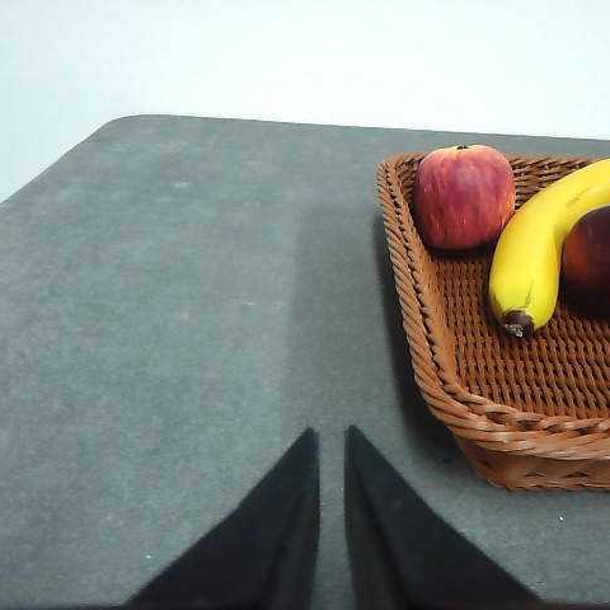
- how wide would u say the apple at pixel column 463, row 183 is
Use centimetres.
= 6.6
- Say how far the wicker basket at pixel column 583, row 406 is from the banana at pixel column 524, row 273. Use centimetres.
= 7.9
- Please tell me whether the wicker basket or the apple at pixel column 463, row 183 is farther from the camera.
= apple
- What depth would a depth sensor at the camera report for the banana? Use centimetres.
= 32.6
